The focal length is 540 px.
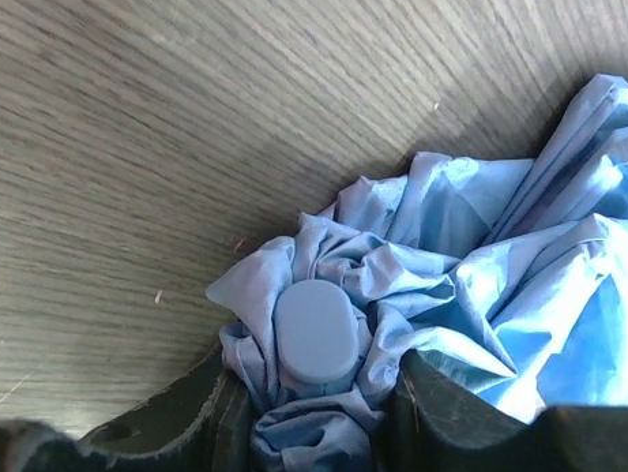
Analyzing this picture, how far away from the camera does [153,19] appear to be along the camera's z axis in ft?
0.294

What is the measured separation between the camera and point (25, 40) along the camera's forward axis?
8.1cm

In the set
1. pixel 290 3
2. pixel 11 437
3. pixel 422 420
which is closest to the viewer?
pixel 11 437

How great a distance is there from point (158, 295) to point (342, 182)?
53 mm

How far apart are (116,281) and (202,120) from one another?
40 mm

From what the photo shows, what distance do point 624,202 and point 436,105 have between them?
6.4cm

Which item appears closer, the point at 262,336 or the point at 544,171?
the point at 262,336

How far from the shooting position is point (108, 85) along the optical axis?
0.092 meters

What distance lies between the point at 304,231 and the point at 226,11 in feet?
0.157

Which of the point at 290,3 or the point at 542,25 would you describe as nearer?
the point at 290,3

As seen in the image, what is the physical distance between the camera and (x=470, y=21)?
0.424ft

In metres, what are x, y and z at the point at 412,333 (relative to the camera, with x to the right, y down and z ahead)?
(0.021, 0.021, 0.114)

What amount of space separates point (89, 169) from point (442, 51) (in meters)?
0.084

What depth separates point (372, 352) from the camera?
107 mm

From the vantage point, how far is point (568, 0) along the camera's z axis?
0.145 m

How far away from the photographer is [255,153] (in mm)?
117

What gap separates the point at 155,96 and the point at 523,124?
120 mm

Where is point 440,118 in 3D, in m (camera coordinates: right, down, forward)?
(0.034, -0.031, 0.145)

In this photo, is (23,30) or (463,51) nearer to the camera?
(23,30)

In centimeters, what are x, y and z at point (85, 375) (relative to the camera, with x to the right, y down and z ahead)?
(-5.5, 3.4, 12.9)

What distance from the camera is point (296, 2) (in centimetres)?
10.2

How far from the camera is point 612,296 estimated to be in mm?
144

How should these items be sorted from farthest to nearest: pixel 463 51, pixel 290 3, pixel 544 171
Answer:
pixel 544 171
pixel 463 51
pixel 290 3
